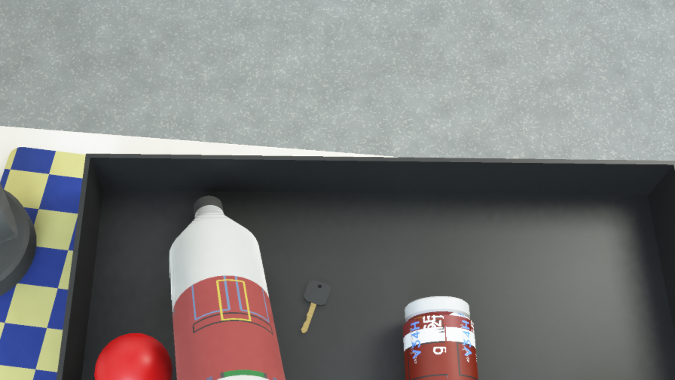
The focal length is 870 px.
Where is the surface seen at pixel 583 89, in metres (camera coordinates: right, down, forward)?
(0.564, -0.231, 1.993)

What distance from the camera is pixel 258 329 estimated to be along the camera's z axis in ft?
2.357

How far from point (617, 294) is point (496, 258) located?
12.9 cm

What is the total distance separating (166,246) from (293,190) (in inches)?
5.75

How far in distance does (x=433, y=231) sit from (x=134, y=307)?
318 mm

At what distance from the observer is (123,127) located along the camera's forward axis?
6.171 ft

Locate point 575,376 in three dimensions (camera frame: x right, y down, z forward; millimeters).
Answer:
(236, 185, 860)

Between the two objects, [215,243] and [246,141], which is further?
[246,141]

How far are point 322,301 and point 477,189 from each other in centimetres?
20.8

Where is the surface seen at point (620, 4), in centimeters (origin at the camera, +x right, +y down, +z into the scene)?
(68.7, -45.1, 211.2)

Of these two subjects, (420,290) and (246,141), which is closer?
(420,290)

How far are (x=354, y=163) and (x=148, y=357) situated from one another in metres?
0.282

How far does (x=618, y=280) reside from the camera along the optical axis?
0.909 meters

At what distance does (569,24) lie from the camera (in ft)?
6.808

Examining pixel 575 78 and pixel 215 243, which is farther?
pixel 575 78

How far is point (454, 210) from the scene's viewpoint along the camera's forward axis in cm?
93.5

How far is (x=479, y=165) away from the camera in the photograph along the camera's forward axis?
0.887 meters

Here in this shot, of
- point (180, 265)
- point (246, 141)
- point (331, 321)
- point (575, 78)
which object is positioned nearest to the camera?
point (180, 265)

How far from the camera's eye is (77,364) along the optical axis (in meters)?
0.815

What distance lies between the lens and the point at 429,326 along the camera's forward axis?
0.807 m

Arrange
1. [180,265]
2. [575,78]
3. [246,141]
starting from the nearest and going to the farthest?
[180,265] < [246,141] < [575,78]

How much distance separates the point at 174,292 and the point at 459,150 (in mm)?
1211

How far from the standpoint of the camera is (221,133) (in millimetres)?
1888
